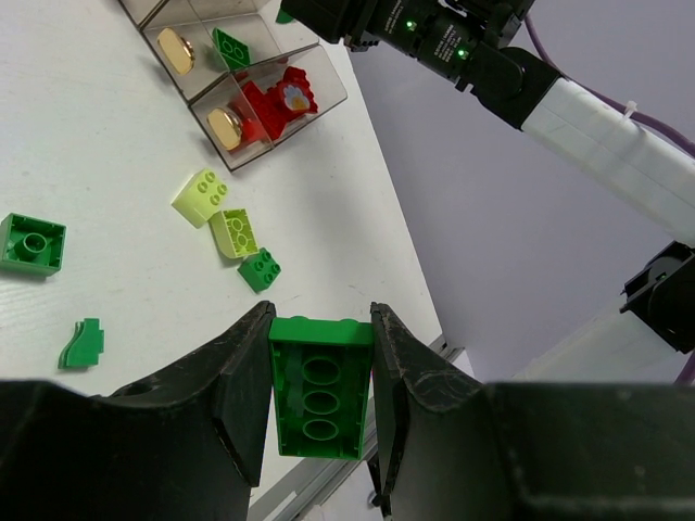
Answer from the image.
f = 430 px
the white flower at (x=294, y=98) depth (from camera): 52.8 cm.
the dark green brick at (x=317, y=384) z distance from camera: 13.7 cm.
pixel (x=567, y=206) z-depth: 68.7 cm.
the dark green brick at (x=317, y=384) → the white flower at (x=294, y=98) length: 46.4 cm.
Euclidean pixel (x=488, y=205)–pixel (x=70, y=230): 64.1 cm.
